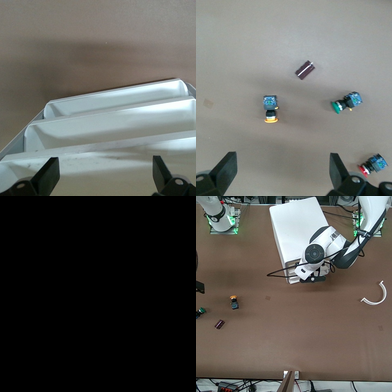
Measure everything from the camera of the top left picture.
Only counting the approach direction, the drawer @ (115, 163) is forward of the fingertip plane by 6 mm.
